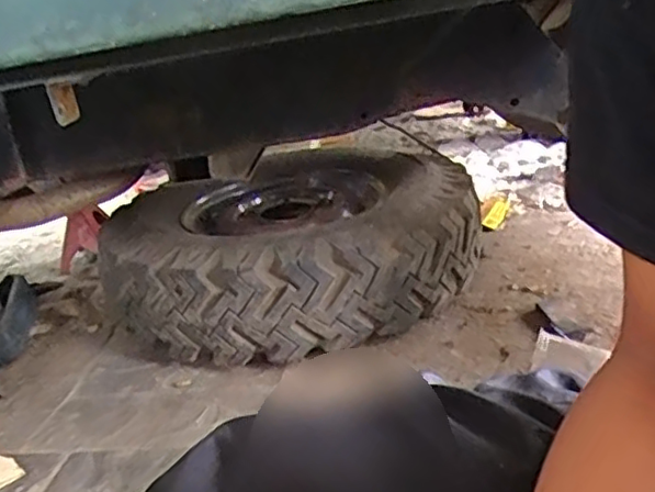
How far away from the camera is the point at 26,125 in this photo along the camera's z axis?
0.795 meters

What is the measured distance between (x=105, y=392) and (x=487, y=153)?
1.248 metres

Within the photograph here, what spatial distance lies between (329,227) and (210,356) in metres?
0.292

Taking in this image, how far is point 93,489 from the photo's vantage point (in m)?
0.923

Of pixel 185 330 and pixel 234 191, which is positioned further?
pixel 234 191

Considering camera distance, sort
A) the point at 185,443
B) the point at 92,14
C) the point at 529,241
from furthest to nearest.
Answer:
1. the point at 529,241
2. the point at 185,443
3. the point at 92,14

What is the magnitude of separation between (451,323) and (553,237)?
0.364 metres

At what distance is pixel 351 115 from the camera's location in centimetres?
85.5

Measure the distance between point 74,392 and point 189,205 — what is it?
41.3cm

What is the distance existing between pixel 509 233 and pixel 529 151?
0.523 meters

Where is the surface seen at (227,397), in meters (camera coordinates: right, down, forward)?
(-0.160, 0.241, 1.103)

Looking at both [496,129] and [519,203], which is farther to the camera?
[496,129]

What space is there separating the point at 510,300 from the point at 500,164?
74.9cm

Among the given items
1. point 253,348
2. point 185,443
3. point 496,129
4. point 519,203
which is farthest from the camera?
point 496,129

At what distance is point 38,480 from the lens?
3.139 feet

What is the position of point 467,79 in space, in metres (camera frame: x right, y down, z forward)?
(0.168, -0.199, 0.842)

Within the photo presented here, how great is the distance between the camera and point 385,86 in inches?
33.11

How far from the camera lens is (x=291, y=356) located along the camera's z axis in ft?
3.646

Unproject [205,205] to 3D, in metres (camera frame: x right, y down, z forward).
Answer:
(-0.246, -0.081, 1.388)

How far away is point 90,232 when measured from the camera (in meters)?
1.565

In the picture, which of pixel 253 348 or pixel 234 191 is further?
pixel 234 191

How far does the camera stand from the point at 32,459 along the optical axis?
1005mm

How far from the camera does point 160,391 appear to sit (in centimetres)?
114.3
